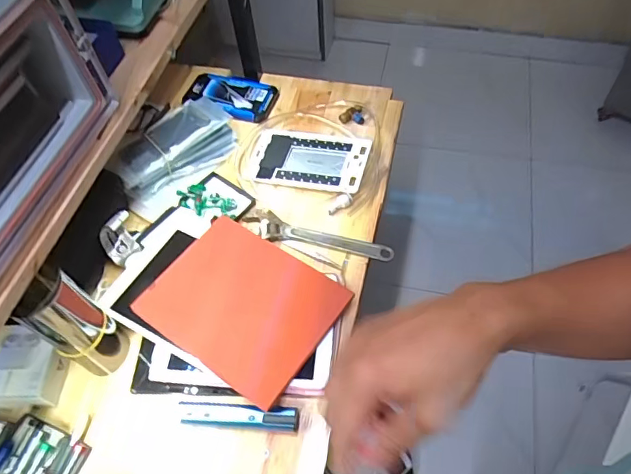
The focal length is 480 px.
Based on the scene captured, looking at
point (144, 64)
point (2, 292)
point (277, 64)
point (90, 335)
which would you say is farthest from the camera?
point (277, 64)

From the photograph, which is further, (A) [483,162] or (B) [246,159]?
(A) [483,162]

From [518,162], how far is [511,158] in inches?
2.07

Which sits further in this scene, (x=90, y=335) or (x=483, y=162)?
(x=483, y=162)

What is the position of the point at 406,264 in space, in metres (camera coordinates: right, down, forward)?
(0.269, 0.082, 1.437)

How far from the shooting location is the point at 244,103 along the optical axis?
88.6 centimetres

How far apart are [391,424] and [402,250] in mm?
1168

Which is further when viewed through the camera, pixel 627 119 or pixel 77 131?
pixel 627 119

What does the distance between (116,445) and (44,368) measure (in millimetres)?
133

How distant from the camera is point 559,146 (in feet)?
5.676

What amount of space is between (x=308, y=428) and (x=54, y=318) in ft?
1.075

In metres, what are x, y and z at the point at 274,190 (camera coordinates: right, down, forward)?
(-0.067, -0.077, 0.802)

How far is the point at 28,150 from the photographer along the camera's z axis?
1.419ft

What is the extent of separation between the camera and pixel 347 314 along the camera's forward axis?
674mm

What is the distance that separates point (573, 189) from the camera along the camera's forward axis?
176.6 centimetres

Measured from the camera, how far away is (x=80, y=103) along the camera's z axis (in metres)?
0.463

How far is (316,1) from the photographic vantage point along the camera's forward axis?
1.617m

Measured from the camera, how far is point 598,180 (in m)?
1.715

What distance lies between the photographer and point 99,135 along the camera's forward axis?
487 millimetres

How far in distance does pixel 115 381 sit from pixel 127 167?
0.331 metres

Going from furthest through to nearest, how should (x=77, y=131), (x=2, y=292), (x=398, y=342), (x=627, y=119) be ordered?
1. (x=627, y=119)
2. (x=77, y=131)
3. (x=2, y=292)
4. (x=398, y=342)

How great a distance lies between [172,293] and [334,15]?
4.610ft

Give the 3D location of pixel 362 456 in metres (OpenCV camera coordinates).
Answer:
(0.029, 0.138, 0.305)
